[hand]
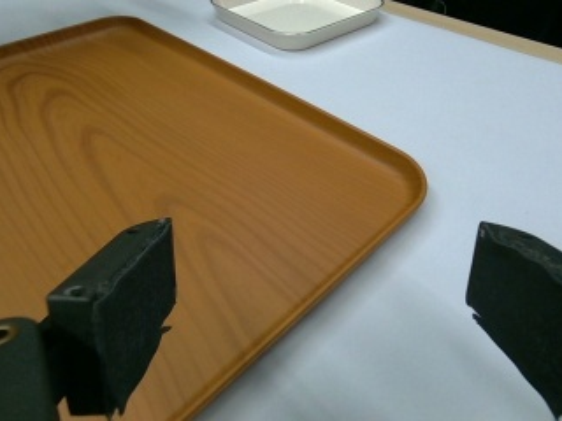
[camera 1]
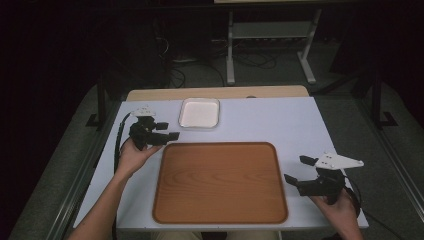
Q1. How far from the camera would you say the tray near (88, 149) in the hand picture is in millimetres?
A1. 258 millimetres.

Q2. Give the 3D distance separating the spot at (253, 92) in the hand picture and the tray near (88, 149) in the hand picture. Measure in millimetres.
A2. 128 millimetres.

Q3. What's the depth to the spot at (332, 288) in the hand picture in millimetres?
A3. 177 millimetres.

